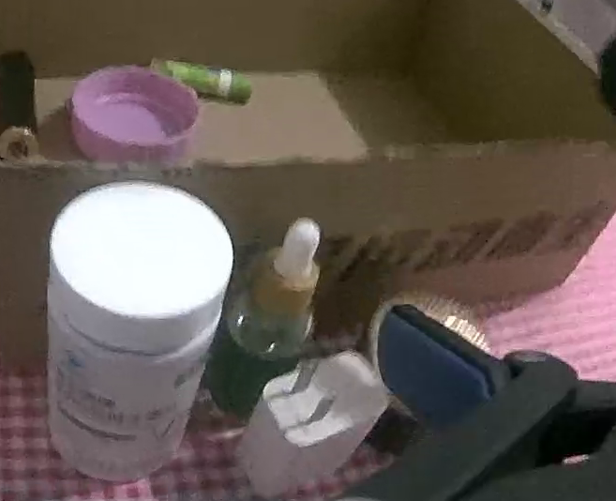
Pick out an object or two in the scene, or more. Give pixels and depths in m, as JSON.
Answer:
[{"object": "purple lid", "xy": [136, 114], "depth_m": 0.376}, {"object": "open cardboard box", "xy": [429, 204], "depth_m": 0.267}, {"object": "smaller green dropper bottle", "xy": [275, 316], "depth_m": 0.237}, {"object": "dark cylinder", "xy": [17, 105], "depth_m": 0.344}, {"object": "green tube", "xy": [204, 79], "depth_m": 0.405}, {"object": "white-capped bottle", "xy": [134, 335], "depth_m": 0.180}]

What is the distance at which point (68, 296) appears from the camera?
0.577ft

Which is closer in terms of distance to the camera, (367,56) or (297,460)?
(297,460)

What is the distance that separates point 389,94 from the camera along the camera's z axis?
473 millimetres

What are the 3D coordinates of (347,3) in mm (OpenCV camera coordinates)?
(29, -156, 433)

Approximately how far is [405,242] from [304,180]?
0.068 m

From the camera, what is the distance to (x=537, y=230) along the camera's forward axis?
31.9cm

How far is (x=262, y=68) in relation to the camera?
446 mm

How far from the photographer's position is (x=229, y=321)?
0.806 ft

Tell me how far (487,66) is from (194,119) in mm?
184

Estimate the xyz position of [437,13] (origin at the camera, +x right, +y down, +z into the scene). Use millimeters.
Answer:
(91, -153, 447)

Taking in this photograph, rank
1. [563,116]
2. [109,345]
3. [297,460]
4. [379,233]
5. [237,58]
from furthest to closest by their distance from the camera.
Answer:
[237,58] → [563,116] → [379,233] → [297,460] → [109,345]

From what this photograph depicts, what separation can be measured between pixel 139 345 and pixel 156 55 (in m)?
0.270

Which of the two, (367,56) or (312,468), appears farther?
(367,56)

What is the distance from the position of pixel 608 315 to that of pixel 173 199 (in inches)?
10.96

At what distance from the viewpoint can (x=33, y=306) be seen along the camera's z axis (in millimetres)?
230

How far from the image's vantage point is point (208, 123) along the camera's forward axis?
400mm

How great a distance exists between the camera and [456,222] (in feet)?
0.935
